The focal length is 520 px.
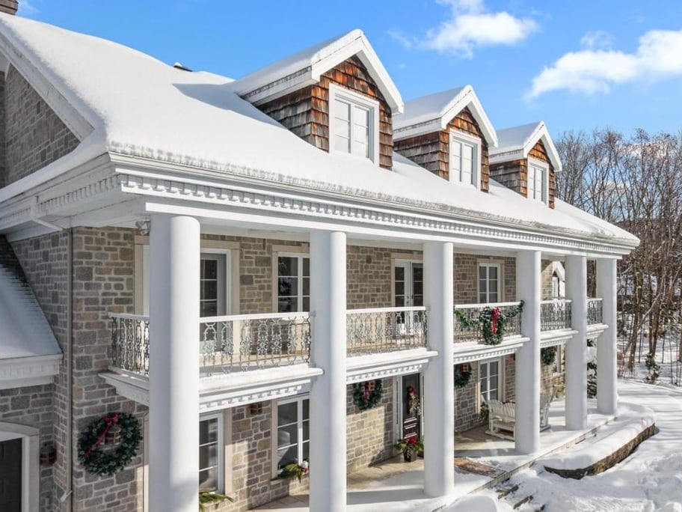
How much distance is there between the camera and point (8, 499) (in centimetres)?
776

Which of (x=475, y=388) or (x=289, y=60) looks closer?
(x=289, y=60)

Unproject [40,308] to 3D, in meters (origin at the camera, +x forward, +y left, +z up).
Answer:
(8.58, 4.91, -0.86)

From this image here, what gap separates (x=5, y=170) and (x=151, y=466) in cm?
684

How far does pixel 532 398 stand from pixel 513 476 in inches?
78.9

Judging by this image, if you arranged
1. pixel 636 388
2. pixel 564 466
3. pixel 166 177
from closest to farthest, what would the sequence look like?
pixel 166 177 < pixel 564 466 < pixel 636 388

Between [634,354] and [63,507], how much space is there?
29650 mm

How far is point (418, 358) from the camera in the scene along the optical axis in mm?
9789

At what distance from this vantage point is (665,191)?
2999cm

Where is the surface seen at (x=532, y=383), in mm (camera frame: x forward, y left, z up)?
(12512, -4656, -3105)

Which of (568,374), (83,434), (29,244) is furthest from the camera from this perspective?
(568,374)

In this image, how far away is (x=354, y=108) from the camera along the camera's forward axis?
33.7 ft

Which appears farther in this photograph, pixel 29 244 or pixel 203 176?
pixel 29 244

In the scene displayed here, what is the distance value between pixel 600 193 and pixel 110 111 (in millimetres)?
34678

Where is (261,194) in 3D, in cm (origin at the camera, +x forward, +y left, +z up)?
(699, 107, 83)

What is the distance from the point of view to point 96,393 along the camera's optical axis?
7.80 m

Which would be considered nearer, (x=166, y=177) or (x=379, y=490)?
(x=166, y=177)

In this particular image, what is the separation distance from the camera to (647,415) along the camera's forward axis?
1578 cm

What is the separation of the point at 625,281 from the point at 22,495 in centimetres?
3230

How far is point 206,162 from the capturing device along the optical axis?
624 cm

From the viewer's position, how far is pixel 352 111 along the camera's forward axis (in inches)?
403

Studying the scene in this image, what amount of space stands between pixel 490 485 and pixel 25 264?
997cm

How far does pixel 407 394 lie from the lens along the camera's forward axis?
43.4ft
